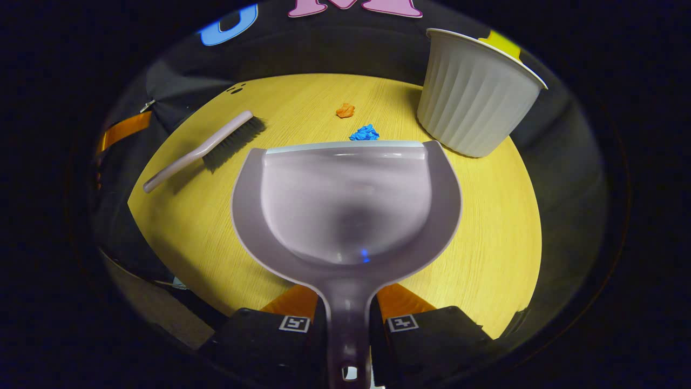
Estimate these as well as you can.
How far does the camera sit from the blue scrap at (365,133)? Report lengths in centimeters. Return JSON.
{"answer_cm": 25.9}

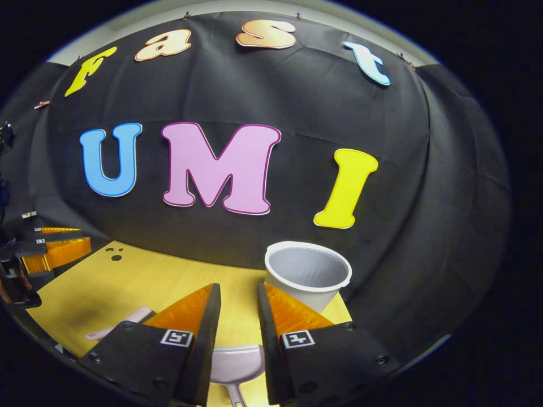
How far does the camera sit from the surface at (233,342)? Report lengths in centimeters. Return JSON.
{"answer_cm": 32.6}

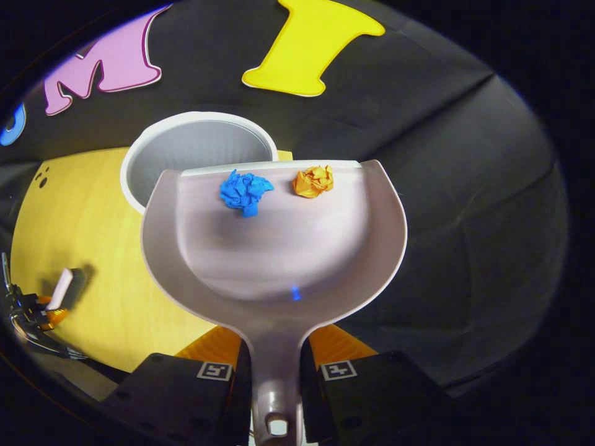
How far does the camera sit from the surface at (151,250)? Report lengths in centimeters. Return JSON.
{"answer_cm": 11.5}

